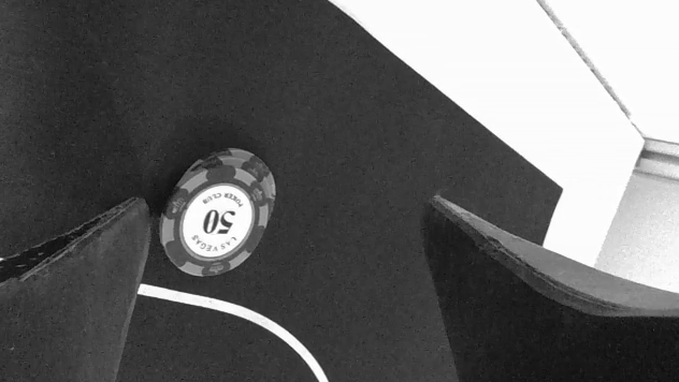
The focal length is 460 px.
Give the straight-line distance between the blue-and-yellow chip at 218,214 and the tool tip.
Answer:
Approximately 2.5 centimetres.
